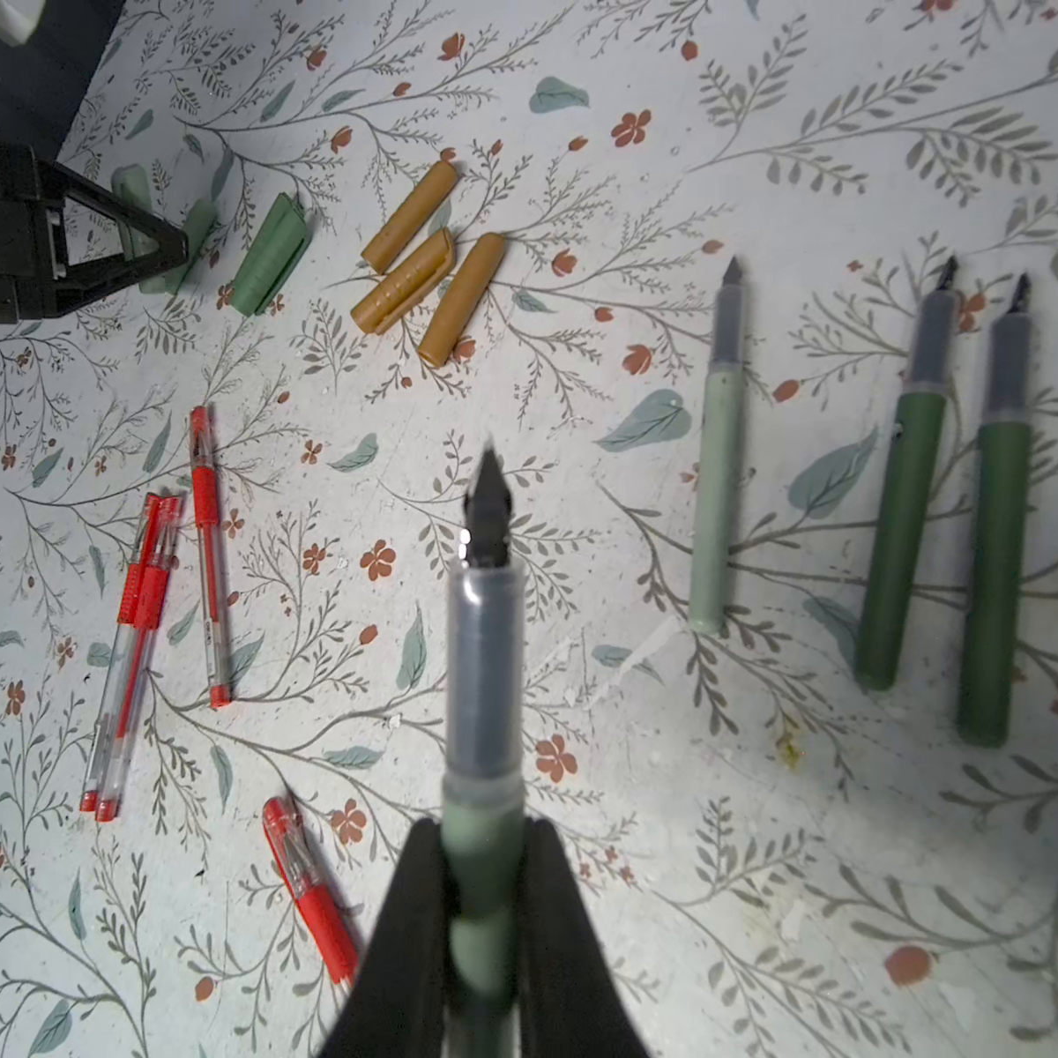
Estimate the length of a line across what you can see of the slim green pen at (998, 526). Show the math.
Actual size ≈ 12.0 cm
Edge pixels: (982, 745), (1016, 288)
Apparent size = √((1016 − 982)² + (745 − 288)²) = 458 px
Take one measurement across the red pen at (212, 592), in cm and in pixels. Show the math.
Actual size ≈ 14.8 cm
Edge pixels: (198, 406), (222, 706)
Apparent size = √((222 − 198)² + (706 − 406)²) = 301 px
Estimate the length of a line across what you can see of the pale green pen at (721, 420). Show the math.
Actual size ≈ 12.3 cm
Edge pixels: (705, 632), (734, 259)
Apparent size = √((734 − 705)² + (632 − 259)²) = 374 px
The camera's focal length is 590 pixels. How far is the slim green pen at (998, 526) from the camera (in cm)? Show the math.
Depth = focal length × actual size ÷ apparent size = 590 × 12.0 ÷ 458 = 15.5 cm
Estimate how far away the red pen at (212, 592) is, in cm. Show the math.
Depth = focal length × actual size ÷ apparent size = 590 × 14.8 ÷ 301 = 29.0 cm
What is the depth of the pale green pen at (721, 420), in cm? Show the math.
Depth = focal length × actual size ÷ apparent size = 590 × 12.3 ÷ 374 = 19.4 cm
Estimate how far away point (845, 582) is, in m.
0.18
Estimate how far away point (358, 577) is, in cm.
25.6
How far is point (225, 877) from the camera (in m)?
0.25
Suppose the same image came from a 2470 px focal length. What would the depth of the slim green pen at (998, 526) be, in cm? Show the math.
Depth = focal length × actual size ÷ apparent size = 2470 × 12.0 ÷ 458 = 64.7 cm
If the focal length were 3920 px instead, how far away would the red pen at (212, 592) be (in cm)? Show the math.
Depth = focal length × actual size ÷ apparent size = 3920 × 14.8 ÷ 301 = 192.7 cm
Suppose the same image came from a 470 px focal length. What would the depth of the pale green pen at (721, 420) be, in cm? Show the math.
Depth = focal length × actual size ÷ apparent size = 470 × 12.3 ÷ 374 = 15.5 cm
